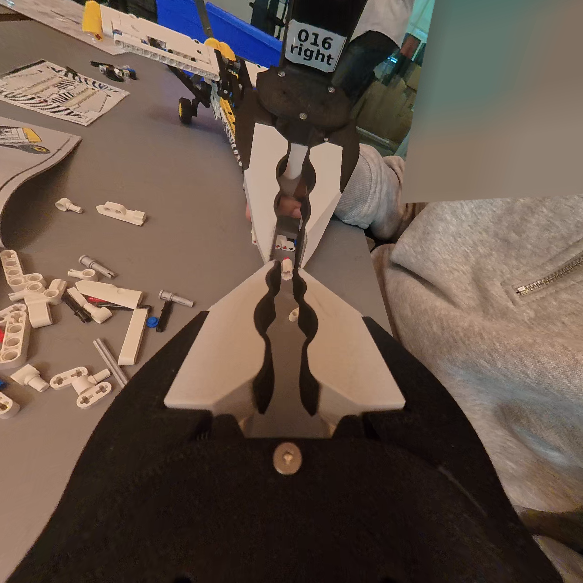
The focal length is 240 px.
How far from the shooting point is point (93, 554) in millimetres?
38

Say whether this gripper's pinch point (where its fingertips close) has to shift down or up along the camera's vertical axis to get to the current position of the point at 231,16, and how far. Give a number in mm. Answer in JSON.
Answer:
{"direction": "up", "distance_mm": 592}

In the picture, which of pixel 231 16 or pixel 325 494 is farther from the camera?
pixel 231 16

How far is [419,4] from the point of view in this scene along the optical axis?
3.78 m

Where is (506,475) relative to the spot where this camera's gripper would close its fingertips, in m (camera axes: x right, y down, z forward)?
(0.176, 0.164, 0.047)

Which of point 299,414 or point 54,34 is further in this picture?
point 54,34

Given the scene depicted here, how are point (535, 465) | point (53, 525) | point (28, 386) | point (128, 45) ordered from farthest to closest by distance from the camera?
point (128, 45), point (535, 465), point (28, 386), point (53, 525)

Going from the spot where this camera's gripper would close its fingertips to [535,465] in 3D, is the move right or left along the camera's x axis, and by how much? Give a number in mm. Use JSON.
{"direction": "right", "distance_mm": 197}

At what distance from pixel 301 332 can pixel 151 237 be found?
0.512 feet

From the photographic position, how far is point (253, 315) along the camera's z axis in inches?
3.71

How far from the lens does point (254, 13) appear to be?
132.4cm

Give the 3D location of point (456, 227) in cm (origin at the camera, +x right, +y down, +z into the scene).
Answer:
(17.3, -6.7, 25.6)

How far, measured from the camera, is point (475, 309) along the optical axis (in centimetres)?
21.8

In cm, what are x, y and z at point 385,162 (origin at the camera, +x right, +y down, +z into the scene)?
(13.7, -18.7, 35.6)

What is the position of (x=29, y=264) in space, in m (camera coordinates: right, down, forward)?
(-0.176, -0.018, 0.164)

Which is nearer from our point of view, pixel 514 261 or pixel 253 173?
pixel 253 173

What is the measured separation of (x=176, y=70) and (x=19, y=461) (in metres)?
0.38

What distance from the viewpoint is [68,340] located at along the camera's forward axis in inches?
5.74

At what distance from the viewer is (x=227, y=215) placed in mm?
273

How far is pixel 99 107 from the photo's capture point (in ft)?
1.02

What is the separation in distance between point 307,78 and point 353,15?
0.05 meters

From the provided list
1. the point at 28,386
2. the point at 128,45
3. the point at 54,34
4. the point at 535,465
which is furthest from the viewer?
the point at 54,34

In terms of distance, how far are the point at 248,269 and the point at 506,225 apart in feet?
0.79

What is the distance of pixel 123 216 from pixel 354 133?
206 millimetres

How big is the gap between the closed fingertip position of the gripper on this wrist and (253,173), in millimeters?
68

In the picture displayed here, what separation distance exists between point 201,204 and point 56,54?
36.4 cm

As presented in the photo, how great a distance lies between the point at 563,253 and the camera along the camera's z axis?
0.19m
